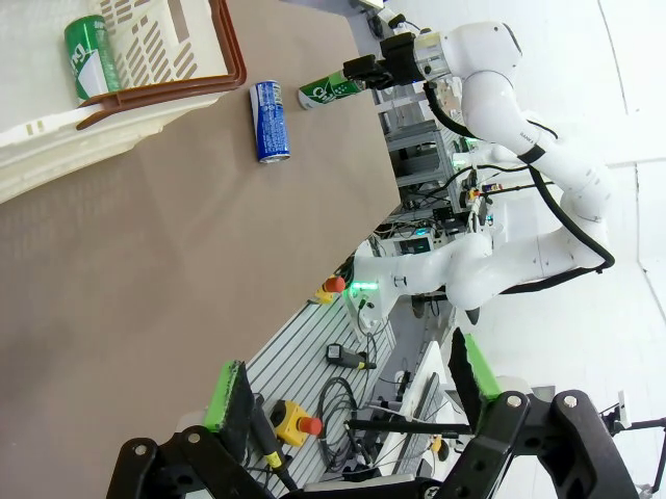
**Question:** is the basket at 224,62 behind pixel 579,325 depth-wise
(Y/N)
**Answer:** N.

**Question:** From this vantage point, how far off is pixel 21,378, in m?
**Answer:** 0.269

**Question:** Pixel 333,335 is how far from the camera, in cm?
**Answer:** 100.0

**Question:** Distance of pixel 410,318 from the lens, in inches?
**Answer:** 133.3

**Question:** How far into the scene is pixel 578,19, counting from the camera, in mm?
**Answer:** 2780

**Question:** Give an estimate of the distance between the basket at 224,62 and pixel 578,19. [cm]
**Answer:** 430.3

